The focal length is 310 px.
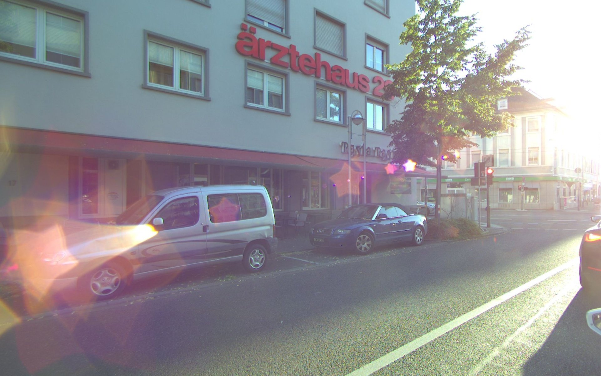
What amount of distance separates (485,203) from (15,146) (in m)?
43.1

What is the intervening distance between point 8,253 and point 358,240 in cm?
861

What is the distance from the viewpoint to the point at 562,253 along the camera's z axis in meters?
7.90

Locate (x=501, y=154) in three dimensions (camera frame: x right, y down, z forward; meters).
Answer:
(24.45, -4.28, 37.91)

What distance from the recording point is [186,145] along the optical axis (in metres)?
9.54

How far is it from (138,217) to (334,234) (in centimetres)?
476

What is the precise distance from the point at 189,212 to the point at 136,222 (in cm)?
109

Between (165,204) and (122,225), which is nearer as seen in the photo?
(122,225)

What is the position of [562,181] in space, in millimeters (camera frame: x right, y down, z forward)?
(32775, -1069, 38948)

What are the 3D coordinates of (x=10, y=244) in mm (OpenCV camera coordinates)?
(-6507, 1163, 6868)

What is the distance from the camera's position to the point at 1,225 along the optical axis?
288 inches

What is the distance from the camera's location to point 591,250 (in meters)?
4.46

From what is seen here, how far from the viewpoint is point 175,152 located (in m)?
8.05

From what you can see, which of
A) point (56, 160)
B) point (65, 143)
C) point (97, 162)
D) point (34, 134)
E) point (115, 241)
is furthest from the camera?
point (97, 162)

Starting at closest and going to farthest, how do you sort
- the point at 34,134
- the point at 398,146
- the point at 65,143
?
the point at 65,143, the point at 34,134, the point at 398,146

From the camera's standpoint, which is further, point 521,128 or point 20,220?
point 521,128

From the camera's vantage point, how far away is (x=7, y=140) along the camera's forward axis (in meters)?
6.14

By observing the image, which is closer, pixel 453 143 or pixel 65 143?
pixel 65 143

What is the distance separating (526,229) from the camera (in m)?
13.7

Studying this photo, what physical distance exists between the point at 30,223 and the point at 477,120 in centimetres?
1372

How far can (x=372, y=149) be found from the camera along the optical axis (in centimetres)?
1588

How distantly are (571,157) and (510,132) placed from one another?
1325 centimetres

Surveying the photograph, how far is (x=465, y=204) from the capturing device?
13859 mm
